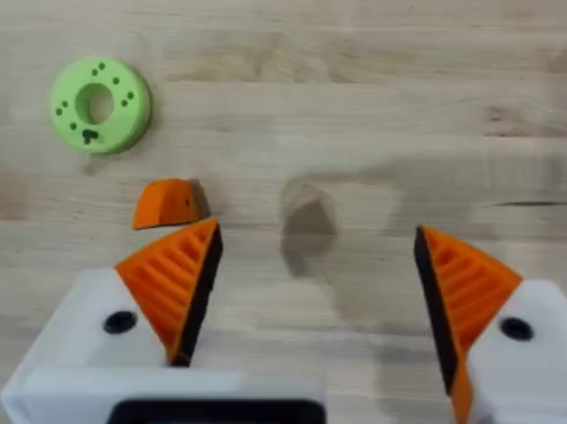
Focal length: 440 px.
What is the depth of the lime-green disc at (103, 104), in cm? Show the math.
Actual span ≈ 9.2 cm
Edges: (50, 104), (150, 104)
Span in the image = 150 − 50 = 100 px
Depth = focal length × actual span / span in the image = 440 × 9.2 / 100 = 40.5 cm
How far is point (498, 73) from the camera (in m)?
0.381
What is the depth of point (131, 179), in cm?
41.0
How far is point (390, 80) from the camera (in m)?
0.389
